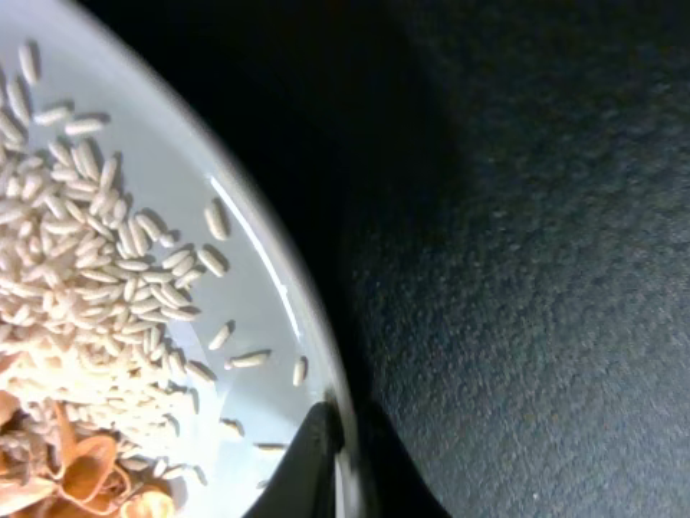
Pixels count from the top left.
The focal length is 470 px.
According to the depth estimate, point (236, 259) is 0.086 m from the camera.
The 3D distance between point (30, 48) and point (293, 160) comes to 0.047 m.
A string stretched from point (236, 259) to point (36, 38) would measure 0.048 m.
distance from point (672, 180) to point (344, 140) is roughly 0.050 m
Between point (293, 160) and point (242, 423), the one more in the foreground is point (293, 160).
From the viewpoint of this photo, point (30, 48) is 0.077 m away.
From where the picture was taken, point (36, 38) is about 0.076 m away.
